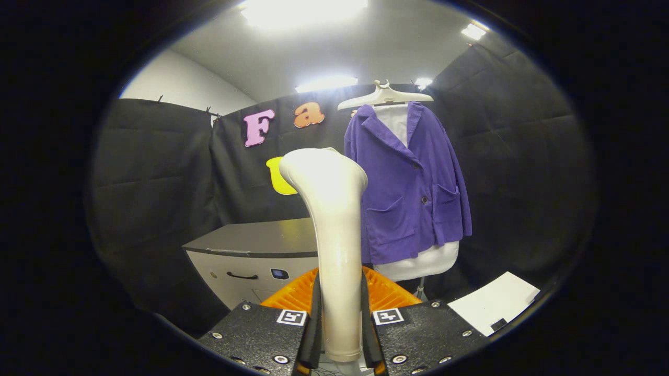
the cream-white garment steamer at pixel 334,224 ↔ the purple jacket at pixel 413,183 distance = 44.4 centimetres.
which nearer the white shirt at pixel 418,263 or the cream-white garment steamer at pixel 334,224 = The cream-white garment steamer.
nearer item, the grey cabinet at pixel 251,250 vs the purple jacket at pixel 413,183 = The grey cabinet.
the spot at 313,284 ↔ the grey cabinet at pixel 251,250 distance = 34.4 centimetres.
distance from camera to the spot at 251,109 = 110.2 centimetres.
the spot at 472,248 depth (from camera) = 78.4 centimetres.
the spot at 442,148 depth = 47.3 centimetres.
